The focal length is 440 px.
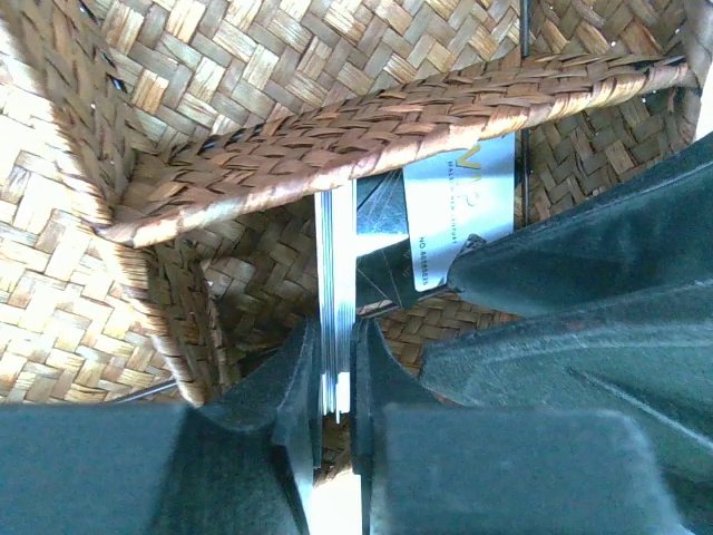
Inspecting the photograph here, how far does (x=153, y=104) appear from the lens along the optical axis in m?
0.145

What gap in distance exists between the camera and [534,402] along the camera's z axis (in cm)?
10.1

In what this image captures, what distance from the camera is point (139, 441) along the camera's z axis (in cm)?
3.3

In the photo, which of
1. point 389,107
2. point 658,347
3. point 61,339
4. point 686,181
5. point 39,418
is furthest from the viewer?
point 61,339

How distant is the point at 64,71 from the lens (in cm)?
9.1

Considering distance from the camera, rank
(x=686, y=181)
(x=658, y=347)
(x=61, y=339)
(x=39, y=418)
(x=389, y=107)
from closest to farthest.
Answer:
(x=39, y=418)
(x=658, y=347)
(x=686, y=181)
(x=389, y=107)
(x=61, y=339)

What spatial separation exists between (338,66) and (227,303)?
104 millimetres

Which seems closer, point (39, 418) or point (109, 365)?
point (39, 418)

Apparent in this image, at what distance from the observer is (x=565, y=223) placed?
12.0 centimetres

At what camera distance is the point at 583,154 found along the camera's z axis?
0.532 ft

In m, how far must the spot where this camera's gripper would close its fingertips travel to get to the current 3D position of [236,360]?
0.060

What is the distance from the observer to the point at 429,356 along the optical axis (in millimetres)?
107

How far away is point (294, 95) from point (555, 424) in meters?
0.152

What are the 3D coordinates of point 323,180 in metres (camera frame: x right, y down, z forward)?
(-0.008, -0.020, 0.093)

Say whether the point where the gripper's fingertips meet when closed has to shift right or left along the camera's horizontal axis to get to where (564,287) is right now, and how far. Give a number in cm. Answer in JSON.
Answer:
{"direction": "right", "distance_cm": 6.8}

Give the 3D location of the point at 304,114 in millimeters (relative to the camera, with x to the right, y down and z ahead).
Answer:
(-20, -58, 158)

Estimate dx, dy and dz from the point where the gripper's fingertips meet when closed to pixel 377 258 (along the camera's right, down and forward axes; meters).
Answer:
(0.014, -0.025, 0.046)

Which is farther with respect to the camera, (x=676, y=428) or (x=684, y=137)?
(x=684, y=137)

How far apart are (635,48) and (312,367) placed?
0.436 ft

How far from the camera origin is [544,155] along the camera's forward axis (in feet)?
0.609

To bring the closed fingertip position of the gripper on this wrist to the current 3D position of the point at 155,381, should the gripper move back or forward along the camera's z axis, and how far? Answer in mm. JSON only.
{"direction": "forward", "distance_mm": 43}

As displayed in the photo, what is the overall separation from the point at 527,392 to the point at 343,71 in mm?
126

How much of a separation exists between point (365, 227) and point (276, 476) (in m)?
0.131

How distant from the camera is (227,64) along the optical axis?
5.79 inches

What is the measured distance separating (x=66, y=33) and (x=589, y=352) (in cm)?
13.6

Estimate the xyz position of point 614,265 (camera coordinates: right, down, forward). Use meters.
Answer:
(0.071, -0.002, 0.121)
